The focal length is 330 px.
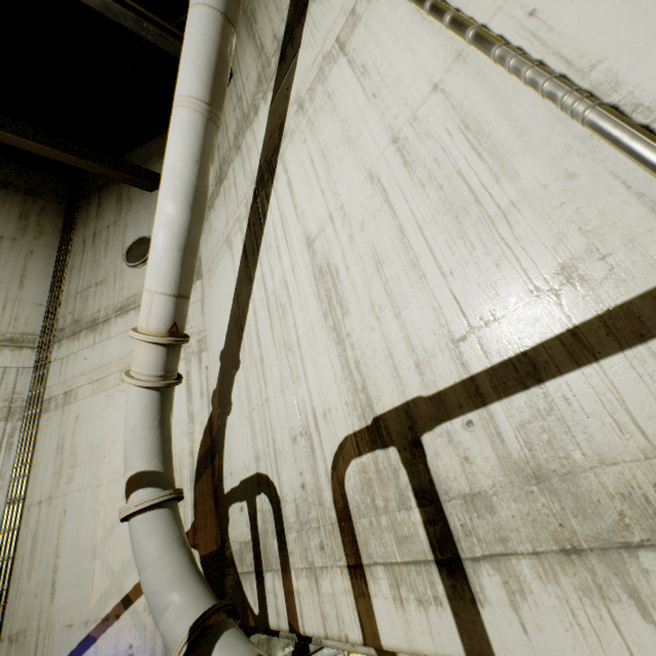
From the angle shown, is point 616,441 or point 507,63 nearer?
point 616,441

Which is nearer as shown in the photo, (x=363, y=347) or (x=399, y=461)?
(x=399, y=461)

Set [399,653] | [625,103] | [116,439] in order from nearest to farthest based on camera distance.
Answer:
[625,103] < [399,653] < [116,439]

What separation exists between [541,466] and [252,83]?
653 cm

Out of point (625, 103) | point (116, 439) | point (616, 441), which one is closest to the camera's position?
point (616, 441)

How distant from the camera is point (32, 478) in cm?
572

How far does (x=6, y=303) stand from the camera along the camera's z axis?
23.2ft

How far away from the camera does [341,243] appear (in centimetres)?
303

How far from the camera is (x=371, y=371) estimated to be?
2.54m

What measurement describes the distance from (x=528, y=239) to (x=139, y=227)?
27.2 ft

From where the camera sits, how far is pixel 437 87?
7.77 ft

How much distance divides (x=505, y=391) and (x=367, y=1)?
3.81 m

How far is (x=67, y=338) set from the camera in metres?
6.91

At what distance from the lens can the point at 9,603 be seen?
4.91 m

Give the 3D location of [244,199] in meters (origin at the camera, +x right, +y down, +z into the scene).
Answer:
(-1.30, -2.00, 5.11)

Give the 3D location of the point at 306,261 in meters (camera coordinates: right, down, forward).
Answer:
(-0.22, -0.70, 3.46)

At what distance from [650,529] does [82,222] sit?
36.6 feet

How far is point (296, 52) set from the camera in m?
4.27

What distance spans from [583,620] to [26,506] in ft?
25.0

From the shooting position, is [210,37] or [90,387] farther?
[90,387]

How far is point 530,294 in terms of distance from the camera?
1.71 meters

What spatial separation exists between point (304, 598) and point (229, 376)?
2.79 metres

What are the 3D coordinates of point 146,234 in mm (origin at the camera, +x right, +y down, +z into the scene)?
(-4156, -2142, 7492)
